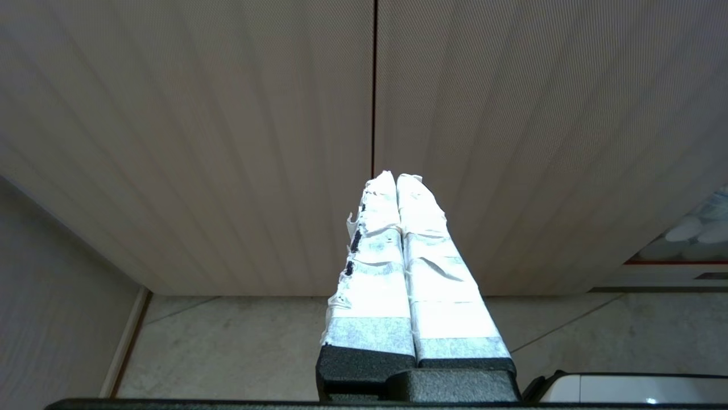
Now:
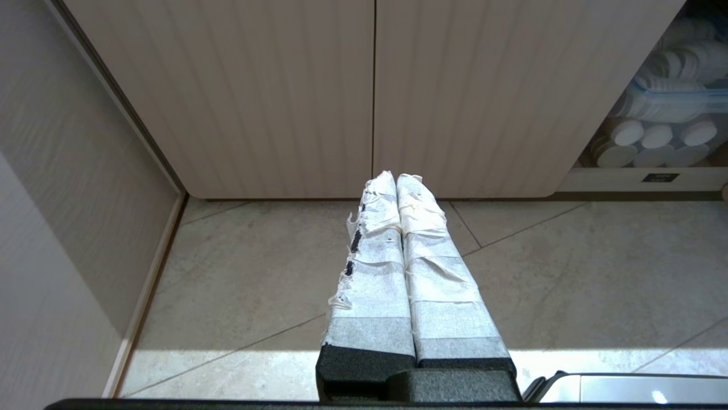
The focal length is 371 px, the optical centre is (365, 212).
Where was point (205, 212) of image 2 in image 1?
[173, 306]
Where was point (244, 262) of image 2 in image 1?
[218, 378]
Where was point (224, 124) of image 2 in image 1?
[184, 237]
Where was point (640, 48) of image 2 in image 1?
out of view
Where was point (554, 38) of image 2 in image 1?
[618, 160]
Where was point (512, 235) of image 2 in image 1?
[537, 339]
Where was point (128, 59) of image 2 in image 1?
[46, 177]
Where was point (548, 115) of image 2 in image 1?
[594, 229]
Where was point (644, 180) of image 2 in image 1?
[698, 277]
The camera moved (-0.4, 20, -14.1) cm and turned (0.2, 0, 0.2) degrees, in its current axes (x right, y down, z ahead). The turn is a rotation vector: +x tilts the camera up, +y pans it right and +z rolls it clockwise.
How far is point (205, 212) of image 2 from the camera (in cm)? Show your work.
Match in image 1: (173, 306)
Lens distortion: small
Without the rotation = (173, 306) rotated by (-0.2, 0, -0.2) degrees = (173, 308)
Disparity in y = 308 − 212 = 96 px
Pixels from centre = 308 − 212 = 96 px
Depth = (focal length × move down − pixels from centre × move ahead) ÷ disparity = (371 × 20 − 96 × (-14.1)) ÷ 96 = (7420 − (-1353.6)) ÷ 96 = 8773.6 ÷ 96 = 91.4 cm
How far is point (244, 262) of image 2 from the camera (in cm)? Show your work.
Match in image 1: (218, 378)
Lens distortion: small
Without the rotation = (218, 378) rotated by (-0.2, 0, -0.2) degrees = (218, 380)
Disparity in y = 380 − 262 = 118 px
Pixels from centre = 380 − 212 = 168 px
Depth = (focal length × move down − pixels from centre × move ahead) ÷ disparity = (371 × 20 − 168 × (-14.1)) ÷ 118 = (7420 − (-2368.8)) ÷ 118 = 9788.8 ÷ 118 = 83.0 cm
